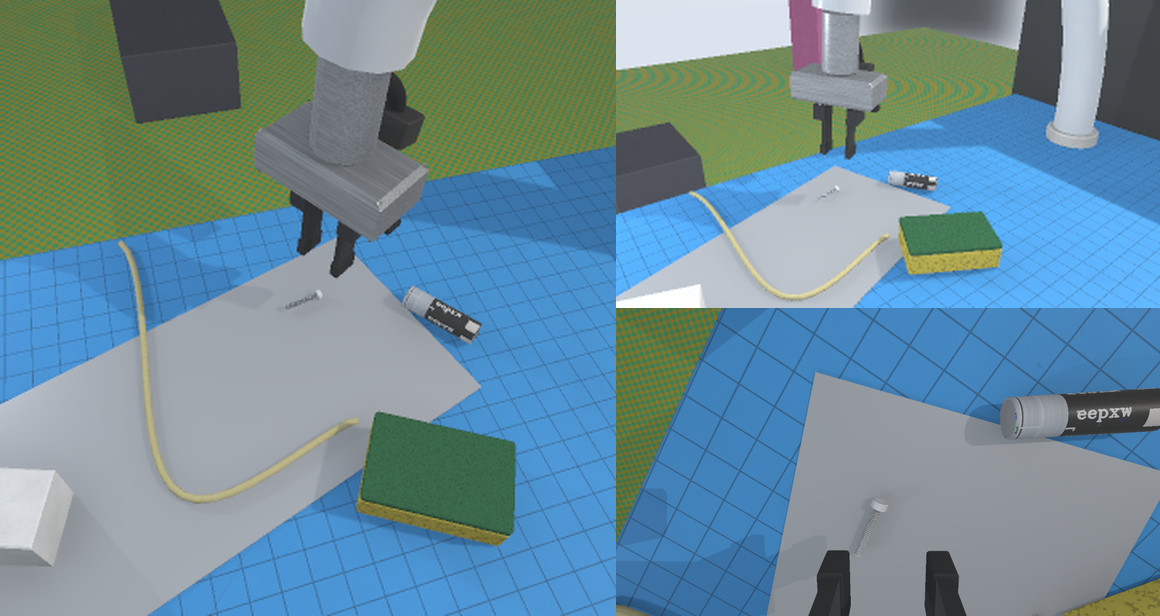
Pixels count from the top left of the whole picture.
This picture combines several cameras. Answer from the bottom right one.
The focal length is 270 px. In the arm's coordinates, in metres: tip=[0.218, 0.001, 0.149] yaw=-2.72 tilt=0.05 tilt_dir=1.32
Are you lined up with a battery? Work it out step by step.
Battery: pixel (1081, 414)
Going straight down, the gripper lands at: (891, 507)
Offset right in the picture ≈ 0.087 m
Offset up in the picture ≈ 0.056 m
Picture right, in the arm's axes = (cos(yaw), sin(yaw)) = (cos(-2.72), sin(-2.72)) = (-0.912, -0.409)
Picture up, in the arm's axes = (-sin(yaw), cos(yaw)) = (0.409, -0.912)
Move = offset right × picture right + offset up × picture up = 0.087 × (-0.912, -0.409) + 0.056 × (0.409, -0.912) = (-0.056, -0.087) m
Target = tip + move = (0.218, 0.001) + (-0.056, -0.087) = (0.162, -0.086) m
Distance to move = √((-0.056)² + (-0.087)²) = 0.103 m
Lined up (within 0.02 m)? 0.103 ≥ 0.02, so no
